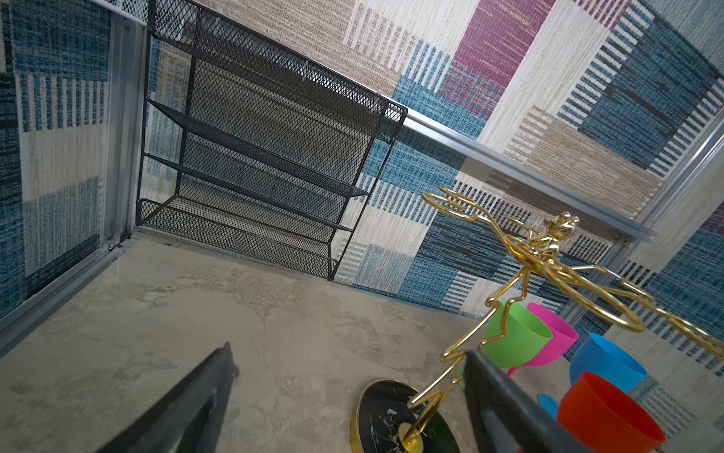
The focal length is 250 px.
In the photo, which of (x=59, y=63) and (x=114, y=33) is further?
(x=114, y=33)

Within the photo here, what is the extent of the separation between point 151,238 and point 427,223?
1.949 feet

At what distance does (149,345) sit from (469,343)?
58.8 cm

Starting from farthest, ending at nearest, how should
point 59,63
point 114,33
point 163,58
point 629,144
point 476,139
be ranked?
point 629,144 > point 476,139 > point 163,58 > point 114,33 > point 59,63

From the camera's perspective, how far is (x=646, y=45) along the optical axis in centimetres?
51.1

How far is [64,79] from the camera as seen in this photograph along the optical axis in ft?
1.06

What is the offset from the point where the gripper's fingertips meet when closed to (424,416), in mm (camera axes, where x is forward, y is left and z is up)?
(222, -96, -180)

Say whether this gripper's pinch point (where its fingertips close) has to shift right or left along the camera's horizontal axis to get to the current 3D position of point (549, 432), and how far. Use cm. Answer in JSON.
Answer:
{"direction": "right", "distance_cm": 4.7}

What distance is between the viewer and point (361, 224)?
0.60m

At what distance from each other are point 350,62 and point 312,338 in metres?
0.46

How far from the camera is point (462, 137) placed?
1.614 ft

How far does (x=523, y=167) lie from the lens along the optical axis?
0.53 metres

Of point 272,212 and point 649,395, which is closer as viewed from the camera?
point 272,212

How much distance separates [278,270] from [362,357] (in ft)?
0.81

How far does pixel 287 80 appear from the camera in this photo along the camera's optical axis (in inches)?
16.81

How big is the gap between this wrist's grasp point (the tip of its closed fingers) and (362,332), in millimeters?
433

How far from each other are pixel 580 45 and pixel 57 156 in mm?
900

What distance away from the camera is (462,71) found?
490mm

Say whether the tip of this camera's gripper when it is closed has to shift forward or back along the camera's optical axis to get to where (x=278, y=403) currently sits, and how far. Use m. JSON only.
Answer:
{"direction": "forward", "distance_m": 0.234}

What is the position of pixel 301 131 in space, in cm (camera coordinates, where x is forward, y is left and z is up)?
(49.8, 9.1, 16.1)

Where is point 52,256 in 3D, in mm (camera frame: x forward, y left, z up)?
(387, 451, -54)

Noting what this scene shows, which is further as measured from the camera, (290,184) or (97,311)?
(290,184)

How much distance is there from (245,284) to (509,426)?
487 mm

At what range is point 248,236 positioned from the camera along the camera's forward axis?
527 mm

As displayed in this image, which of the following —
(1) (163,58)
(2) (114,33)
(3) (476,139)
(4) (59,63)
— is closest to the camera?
(4) (59,63)

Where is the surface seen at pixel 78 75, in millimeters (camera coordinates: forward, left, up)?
(343, 365, 182)

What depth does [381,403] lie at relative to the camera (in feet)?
1.19
